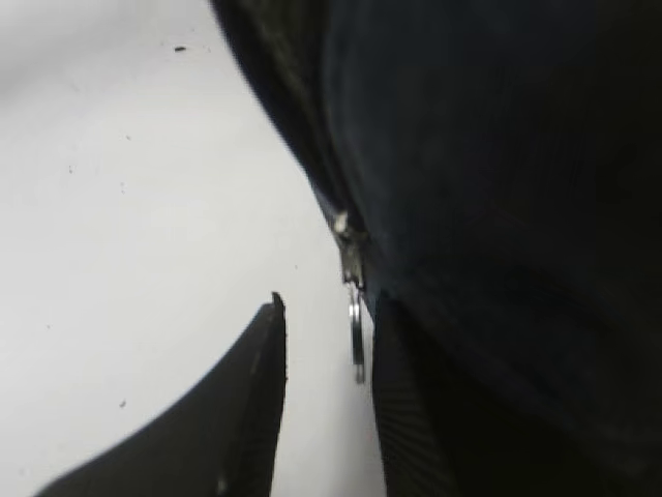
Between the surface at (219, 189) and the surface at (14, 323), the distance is 4.1 inches.
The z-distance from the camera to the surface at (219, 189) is 9.5 inches.
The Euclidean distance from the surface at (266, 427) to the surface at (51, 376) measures 6.0 inches.
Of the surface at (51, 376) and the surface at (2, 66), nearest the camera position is the surface at (51, 376).
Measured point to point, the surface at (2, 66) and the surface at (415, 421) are 15.1 inches apart.
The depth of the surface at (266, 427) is 3.6 inches.
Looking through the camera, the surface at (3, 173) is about 11.1 inches away.
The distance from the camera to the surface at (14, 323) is 8.8 inches.
